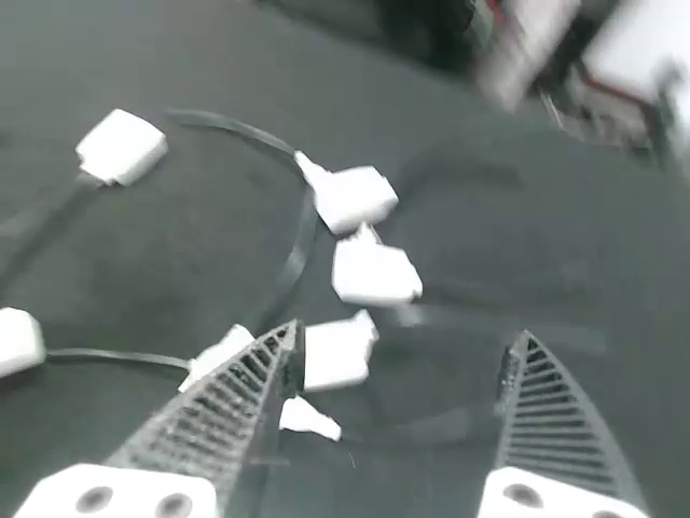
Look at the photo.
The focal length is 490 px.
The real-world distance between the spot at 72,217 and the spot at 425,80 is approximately 12.0 inches.
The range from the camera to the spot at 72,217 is 13.1 inches.
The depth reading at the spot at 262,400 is 3.8 inches.
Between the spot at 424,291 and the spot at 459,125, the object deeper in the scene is the spot at 459,125.
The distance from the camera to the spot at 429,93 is 16.9 inches.
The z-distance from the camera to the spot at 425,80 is 17.2 inches.
